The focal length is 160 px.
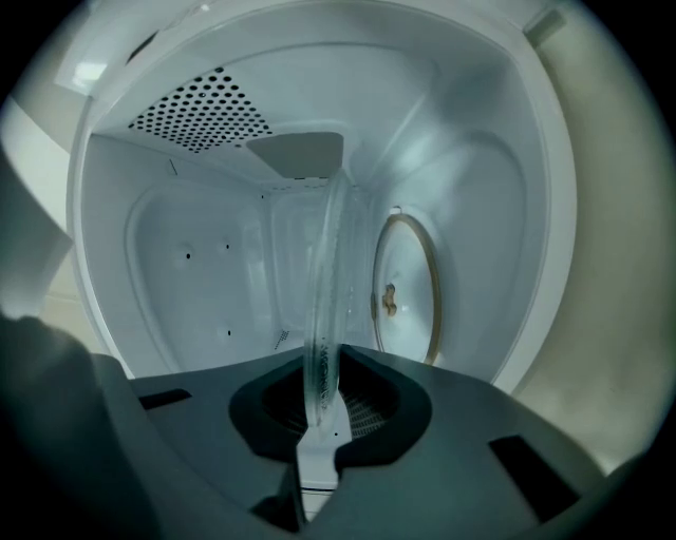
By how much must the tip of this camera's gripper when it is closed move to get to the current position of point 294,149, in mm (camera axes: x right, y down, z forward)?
(-28, -148, 1)

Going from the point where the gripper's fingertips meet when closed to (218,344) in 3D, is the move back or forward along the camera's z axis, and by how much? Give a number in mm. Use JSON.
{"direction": "forward", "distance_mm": 50}

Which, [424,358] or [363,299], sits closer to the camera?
[424,358]

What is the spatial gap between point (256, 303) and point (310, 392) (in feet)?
0.74

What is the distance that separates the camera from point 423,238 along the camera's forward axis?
105 mm

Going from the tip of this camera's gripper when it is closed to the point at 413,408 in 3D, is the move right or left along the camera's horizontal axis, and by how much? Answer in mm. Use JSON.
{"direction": "right", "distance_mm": 34}

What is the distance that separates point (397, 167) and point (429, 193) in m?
0.05

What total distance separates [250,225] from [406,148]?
23.2 cm

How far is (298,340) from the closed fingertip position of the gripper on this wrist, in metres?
0.24

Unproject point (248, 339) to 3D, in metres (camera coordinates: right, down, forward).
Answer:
(-0.144, 0.113, 0.227)

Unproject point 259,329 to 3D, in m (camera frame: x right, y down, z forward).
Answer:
(-0.142, 0.110, 0.263)

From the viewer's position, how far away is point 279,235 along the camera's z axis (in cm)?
27.8

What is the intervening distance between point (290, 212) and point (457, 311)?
27.3 centimetres

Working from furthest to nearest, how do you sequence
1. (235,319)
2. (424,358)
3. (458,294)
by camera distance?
(235,319), (424,358), (458,294)

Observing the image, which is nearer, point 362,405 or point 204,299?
point 362,405

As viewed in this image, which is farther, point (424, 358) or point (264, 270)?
point (264, 270)

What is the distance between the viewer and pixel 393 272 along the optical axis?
16.4 cm

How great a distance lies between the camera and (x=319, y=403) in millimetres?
76

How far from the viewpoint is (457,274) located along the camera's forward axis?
0.07 metres

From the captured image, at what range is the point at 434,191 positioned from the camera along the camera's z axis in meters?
0.09

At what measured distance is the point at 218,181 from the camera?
0.455ft

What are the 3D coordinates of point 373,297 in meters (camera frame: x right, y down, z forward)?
(0.053, 0.043, 0.231)

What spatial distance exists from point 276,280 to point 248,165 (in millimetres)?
215

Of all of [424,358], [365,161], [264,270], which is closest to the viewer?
[424,358]

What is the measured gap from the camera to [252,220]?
233 mm

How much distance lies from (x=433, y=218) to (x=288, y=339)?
0.32 meters

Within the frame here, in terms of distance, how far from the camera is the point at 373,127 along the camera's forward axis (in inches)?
3.07
